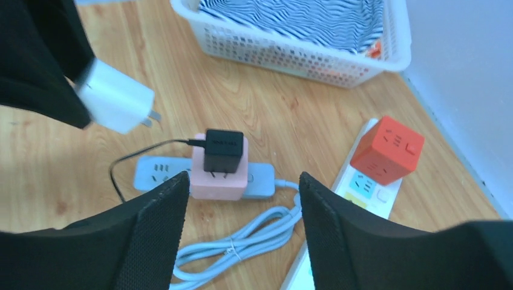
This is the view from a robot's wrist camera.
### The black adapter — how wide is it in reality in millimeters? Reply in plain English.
The breadth of the black adapter is about 34 millimeters.

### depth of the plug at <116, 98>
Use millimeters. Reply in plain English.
Relative to the camera, the plug at <116, 98> sits at a depth of 166 millimeters.

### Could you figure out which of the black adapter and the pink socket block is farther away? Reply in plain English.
When the black adapter and the pink socket block are compared by camera distance, the farther is the pink socket block.

